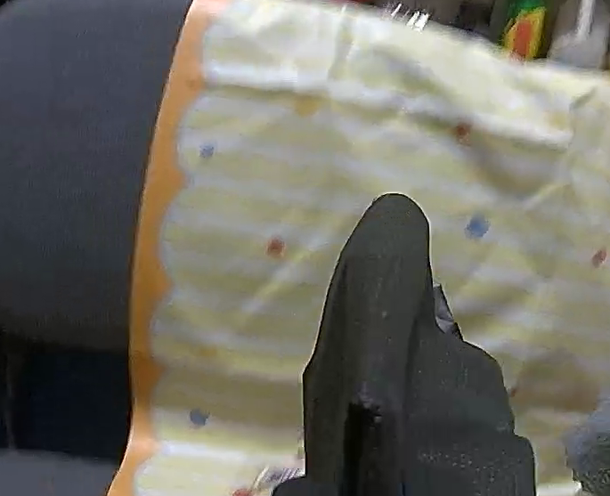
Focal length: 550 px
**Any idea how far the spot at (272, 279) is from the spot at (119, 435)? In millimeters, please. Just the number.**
187

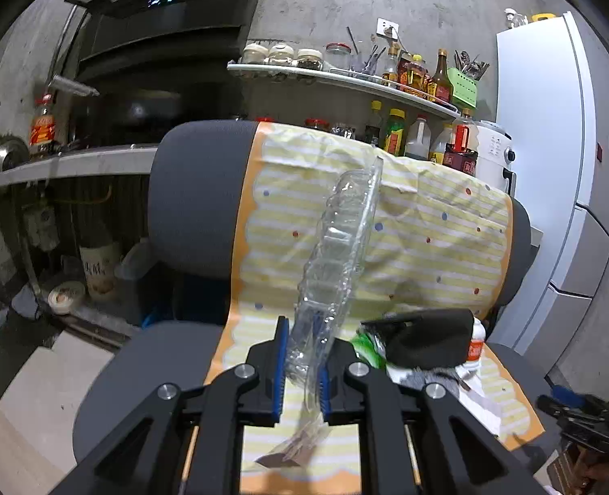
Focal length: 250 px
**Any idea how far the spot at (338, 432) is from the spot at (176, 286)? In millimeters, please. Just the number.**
365

